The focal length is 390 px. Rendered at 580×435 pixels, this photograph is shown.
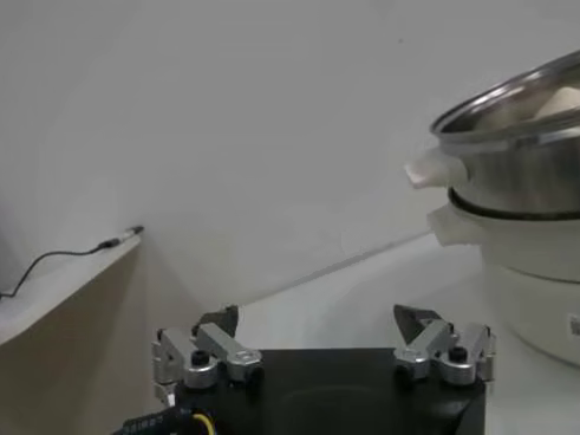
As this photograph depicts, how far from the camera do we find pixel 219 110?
67.2cm

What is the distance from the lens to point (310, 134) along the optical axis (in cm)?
67.1

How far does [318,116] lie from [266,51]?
0.135 m

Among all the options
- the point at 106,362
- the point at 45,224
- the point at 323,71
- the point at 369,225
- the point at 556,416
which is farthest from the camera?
the point at 106,362

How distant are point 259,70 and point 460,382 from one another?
601 millimetres

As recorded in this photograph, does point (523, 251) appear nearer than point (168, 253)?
Yes

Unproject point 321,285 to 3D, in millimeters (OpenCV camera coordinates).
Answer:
(56, 119, 684)

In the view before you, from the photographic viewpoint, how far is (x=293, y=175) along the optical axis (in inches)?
27.26

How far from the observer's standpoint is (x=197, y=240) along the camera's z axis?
2.426ft

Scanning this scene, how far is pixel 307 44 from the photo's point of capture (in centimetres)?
63.2

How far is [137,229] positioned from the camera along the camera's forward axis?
733 mm

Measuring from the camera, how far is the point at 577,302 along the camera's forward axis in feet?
0.930

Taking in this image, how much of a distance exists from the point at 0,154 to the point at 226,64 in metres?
0.461

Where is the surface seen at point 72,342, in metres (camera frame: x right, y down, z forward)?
(-0.458, 0.262, 0.817)

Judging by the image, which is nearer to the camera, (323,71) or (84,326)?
(323,71)

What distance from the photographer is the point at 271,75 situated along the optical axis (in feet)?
2.130

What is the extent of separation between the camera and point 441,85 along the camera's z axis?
634 mm

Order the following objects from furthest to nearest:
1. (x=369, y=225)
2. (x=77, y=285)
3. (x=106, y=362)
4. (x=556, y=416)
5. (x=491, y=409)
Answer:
(x=106, y=362) → (x=369, y=225) → (x=77, y=285) → (x=491, y=409) → (x=556, y=416)

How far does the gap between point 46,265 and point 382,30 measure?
0.753m

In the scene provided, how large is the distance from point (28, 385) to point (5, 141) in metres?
0.531

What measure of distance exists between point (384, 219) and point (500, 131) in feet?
1.443

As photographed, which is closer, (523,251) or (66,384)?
(523,251)

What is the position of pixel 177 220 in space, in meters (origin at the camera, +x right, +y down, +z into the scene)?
(-0.210, 0.005, 0.732)
